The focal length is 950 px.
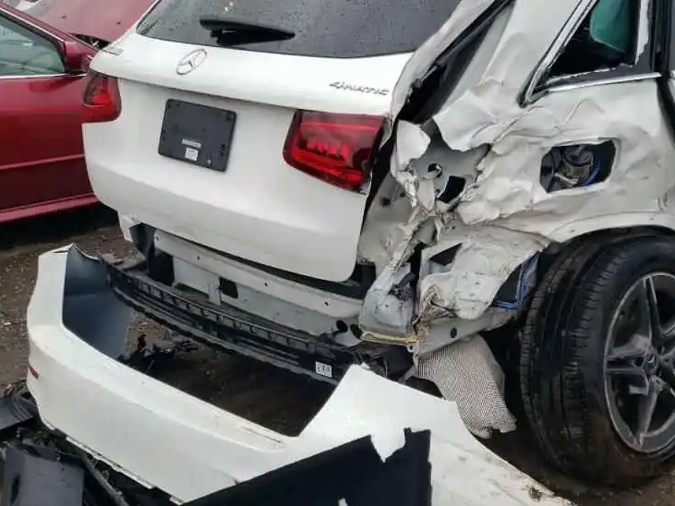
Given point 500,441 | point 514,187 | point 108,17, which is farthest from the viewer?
point 108,17

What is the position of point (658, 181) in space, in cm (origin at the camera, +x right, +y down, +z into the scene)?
(103, -23, 300)

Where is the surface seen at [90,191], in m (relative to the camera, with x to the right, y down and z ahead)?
(-1.42, -0.35, 5.68)

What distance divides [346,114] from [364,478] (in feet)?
3.03

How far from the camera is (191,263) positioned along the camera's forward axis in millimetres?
3170

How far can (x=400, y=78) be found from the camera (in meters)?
2.49

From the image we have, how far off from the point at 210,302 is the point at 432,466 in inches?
42.8

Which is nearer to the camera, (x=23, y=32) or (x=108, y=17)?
(x=23, y=32)

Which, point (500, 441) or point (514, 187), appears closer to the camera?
point (514, 187)

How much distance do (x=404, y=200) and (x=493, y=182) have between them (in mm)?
249

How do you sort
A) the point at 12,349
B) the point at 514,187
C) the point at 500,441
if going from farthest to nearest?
the point at 12,349 > the point at 500,441 > the point at 514,187

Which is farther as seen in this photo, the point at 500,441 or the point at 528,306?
the point at 500,441

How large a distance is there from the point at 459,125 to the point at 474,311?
503 millimetres

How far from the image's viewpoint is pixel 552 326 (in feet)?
9.19

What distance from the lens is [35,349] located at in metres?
3.00

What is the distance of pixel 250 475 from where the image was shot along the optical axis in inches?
93.3

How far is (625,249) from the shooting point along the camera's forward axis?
291 cm

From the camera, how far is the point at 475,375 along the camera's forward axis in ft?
9.19

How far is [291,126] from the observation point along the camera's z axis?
260cm

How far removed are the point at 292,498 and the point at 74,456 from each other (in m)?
1.04

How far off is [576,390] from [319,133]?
1.08 m

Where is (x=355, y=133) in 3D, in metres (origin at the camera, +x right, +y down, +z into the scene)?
(0.05, -0.31, 2.46)

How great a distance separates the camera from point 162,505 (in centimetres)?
279
